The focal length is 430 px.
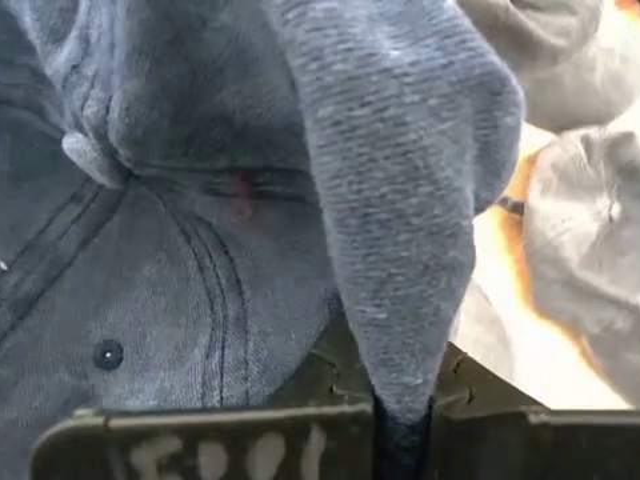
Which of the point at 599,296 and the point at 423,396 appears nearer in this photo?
the point at 423,396

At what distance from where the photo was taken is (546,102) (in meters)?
0.37

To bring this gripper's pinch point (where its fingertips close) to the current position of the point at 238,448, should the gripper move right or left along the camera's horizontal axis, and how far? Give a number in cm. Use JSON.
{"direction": "left", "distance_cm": 2.2}

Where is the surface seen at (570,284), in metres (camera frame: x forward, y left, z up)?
(0.334, -0.200, -0.036)

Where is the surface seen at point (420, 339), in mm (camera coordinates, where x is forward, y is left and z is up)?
(59, -14, -14)

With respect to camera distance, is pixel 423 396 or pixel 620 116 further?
pixel 620 116

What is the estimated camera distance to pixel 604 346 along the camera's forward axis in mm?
344

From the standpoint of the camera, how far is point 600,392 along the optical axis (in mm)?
370

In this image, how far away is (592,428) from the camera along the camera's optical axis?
0.110ft

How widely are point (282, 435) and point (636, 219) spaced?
0.43m

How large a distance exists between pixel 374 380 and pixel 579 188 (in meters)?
0.37

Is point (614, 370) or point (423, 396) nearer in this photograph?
point (423, 396)

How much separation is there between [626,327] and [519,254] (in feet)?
0.33

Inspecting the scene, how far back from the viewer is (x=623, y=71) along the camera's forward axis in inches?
14.15

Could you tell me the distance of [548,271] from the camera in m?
0.34

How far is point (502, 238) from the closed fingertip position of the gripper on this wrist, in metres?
0.31

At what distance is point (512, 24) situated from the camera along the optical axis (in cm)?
33.3

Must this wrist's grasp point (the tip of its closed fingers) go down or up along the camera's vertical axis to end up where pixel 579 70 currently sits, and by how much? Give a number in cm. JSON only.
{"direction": "up", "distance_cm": 16.5}

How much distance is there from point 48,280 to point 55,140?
0.137 ft

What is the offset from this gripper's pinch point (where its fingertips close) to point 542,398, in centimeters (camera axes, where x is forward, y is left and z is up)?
(25.7, -17.9, -11.8)

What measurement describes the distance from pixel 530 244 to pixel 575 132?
0.10 meters

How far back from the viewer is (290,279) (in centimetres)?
11.8

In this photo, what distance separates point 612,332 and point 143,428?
1.297 feet

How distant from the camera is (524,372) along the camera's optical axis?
36.6cm

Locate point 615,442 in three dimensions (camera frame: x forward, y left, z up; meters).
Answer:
(0.034, -0.024, -0.017)
